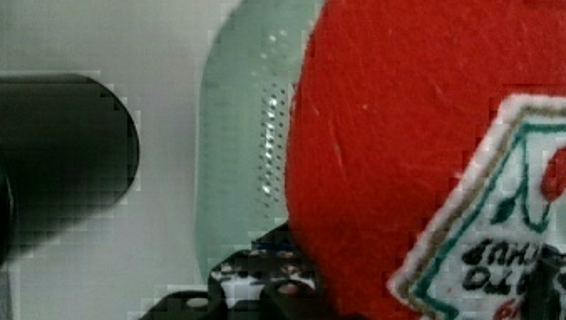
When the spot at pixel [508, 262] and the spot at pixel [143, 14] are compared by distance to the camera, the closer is the spot at pixel [508, 262].
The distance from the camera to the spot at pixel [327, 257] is 11.0 cm.
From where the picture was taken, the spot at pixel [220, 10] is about 37.6 cm away.
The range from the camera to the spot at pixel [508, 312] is 11.6 cm.
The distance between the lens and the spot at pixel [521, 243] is 10.6 cm.
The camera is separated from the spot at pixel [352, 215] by 10.4 cm.
